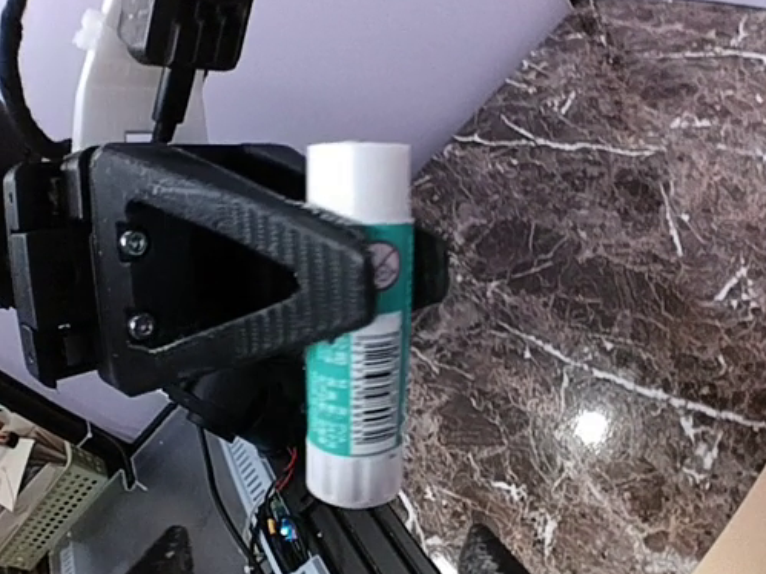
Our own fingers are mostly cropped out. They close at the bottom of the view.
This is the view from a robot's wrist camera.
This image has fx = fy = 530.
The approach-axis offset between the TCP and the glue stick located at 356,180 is 0.038 metres.
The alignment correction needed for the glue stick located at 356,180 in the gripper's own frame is 0.006 metres to the right and 0.062 metres up.
